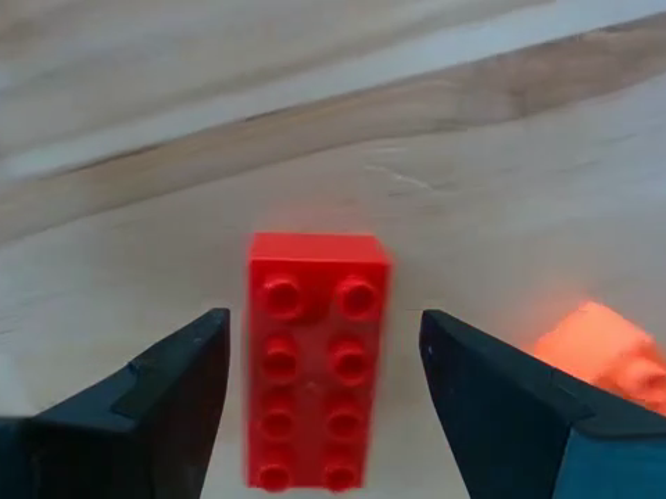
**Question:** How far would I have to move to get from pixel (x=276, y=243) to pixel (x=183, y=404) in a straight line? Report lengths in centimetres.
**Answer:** 4.6

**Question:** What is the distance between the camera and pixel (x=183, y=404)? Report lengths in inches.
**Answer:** 2.7

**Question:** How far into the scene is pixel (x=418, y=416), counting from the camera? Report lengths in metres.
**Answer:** 0.142

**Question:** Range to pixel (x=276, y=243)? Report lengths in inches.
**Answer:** 4.1

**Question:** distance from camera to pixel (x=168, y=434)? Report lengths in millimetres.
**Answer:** 63

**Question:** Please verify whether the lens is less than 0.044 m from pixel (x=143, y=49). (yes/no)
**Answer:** no

